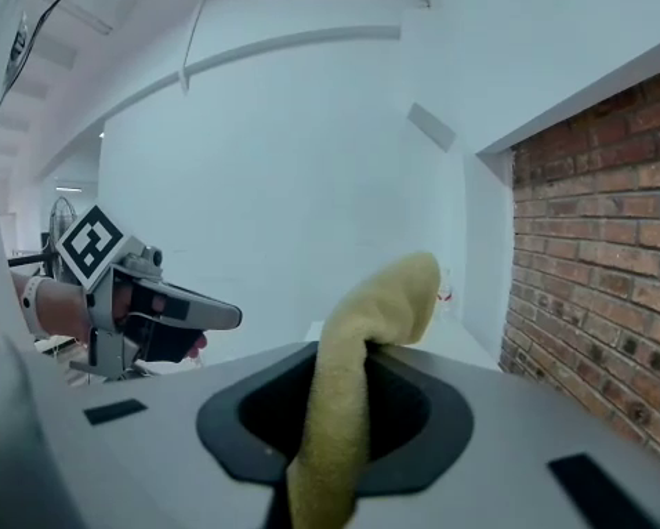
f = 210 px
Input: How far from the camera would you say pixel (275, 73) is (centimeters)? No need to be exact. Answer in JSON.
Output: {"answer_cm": 79}
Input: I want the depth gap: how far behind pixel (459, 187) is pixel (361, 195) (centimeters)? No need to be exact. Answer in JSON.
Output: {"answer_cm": 16}
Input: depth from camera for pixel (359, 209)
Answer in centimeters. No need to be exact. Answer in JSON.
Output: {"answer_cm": 87}
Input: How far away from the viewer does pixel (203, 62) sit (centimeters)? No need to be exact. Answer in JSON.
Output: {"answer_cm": 77}
